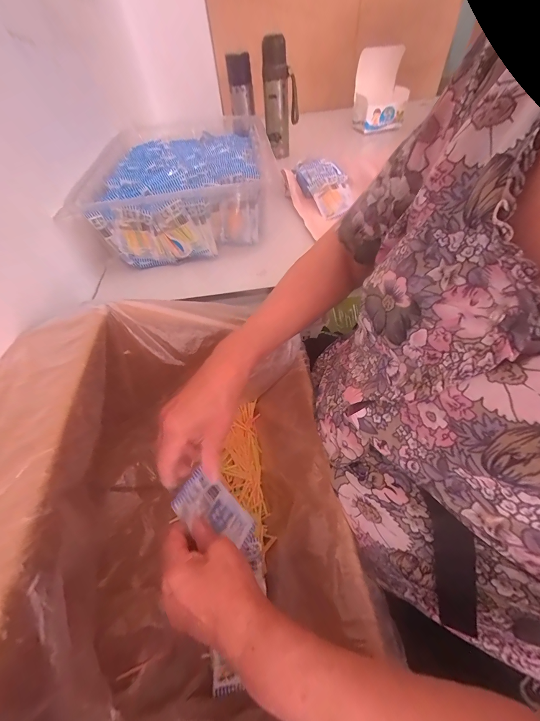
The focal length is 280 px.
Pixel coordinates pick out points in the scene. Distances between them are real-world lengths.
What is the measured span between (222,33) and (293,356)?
3.933 ft

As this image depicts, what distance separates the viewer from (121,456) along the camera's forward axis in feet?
1.485

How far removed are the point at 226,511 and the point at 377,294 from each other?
0.291 meters

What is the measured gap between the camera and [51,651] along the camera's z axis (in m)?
0.176

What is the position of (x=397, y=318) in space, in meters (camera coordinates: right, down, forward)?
(0.095, -0.032, 0.207)

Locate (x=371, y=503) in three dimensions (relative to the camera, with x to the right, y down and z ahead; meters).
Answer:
(0.089, 0.125, 0.241)

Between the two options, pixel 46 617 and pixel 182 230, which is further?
pixel 182 230

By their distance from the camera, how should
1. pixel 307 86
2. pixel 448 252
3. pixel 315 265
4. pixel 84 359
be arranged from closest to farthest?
pixel 448 252
pixel 84 359
pixel 315 265
pixel 307 86

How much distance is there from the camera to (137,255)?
1.687 ft

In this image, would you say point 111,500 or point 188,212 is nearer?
point 111,500

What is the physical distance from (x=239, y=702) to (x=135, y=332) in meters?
0.439

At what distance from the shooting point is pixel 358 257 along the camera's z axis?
1.013 feet

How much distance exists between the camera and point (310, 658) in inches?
7.29

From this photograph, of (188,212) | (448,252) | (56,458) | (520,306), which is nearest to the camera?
(520,306)

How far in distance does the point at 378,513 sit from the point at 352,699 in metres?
0.110

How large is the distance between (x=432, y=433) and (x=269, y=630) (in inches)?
7.17

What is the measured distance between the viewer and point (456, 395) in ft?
0.559

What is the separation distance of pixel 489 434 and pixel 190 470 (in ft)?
0.944

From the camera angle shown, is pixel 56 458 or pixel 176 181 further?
pixel 176 181

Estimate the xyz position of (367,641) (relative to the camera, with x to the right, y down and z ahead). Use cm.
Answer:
(7.8, 22.4, 22.1)

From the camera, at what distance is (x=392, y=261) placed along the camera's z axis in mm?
224

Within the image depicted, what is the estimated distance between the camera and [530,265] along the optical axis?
0.129 meters

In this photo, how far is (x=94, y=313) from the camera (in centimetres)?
30.9
